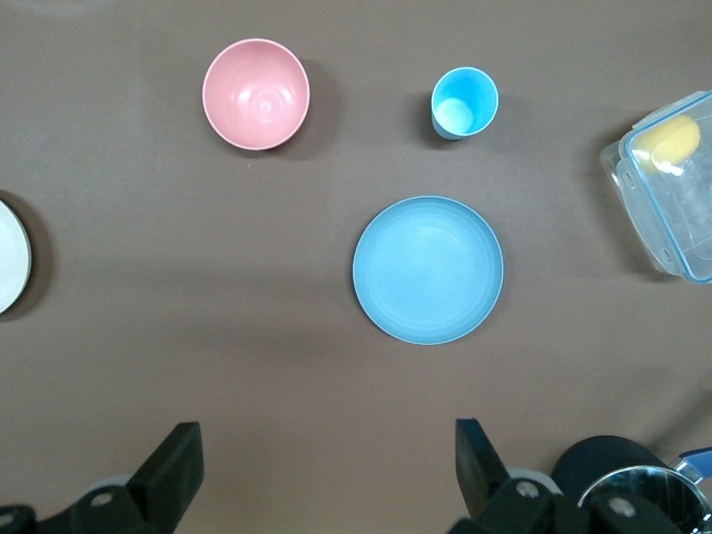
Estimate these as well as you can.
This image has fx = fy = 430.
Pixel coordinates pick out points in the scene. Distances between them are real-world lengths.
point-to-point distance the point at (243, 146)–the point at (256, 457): 0.444 m
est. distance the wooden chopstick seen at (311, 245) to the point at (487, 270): no wooden chopstick visible
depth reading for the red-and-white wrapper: no red-and-white wrapper in this image
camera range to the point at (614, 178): 0.554 m
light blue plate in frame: true
